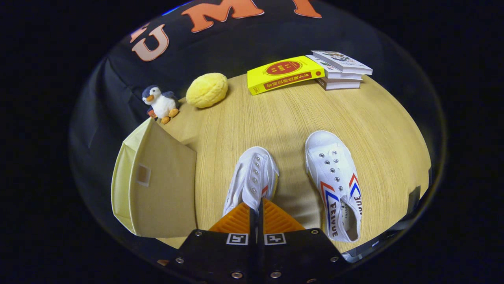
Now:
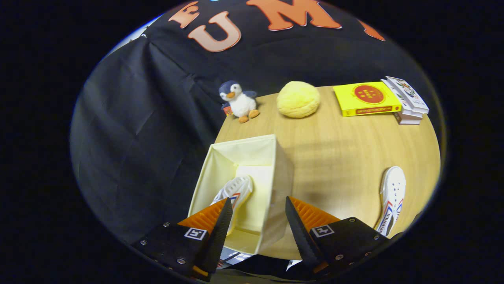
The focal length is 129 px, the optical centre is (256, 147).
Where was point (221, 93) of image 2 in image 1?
[143, 98]
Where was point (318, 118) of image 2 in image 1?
[227, 102]
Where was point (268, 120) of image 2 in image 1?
[185, 116]
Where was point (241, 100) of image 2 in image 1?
[160, 101]
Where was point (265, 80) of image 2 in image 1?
[190, 79]
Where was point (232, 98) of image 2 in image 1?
[152, 101]
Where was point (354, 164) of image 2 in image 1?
[261, 139]
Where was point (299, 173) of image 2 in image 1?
[201, 160]
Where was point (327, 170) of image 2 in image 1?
[228, 151]
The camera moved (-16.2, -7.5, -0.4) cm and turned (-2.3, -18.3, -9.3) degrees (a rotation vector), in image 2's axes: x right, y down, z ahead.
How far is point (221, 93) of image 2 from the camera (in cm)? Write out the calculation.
Match in image 1: (143, 98)
Lens distortion: too large to triangulate
Depth by eye: about 48.1 cm
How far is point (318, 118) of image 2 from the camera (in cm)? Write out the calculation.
Match in image 1: (227, 102)
Lens distortion: too large to triangulate
Depth by eye: about 41.5 cm
